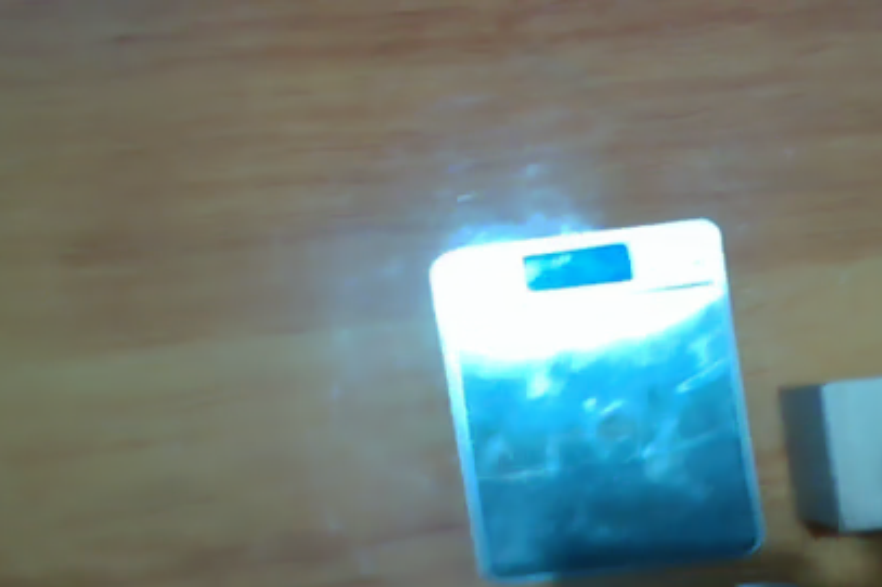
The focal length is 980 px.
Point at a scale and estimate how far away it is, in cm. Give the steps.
Pixel: (586, 317)
Opposite edges: (572, 234), (621, 570)
Apparent span = √((621 - 572)² + (570 - 234)²) = 340 px
Physical span ≈ 12.6 cm
Distance from the camera = focal length × physical span / apparent span = 980 × 12.6 / 340 = 36.3 cm
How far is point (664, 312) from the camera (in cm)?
36.1
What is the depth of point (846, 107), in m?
0.372
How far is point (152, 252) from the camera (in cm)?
37.8
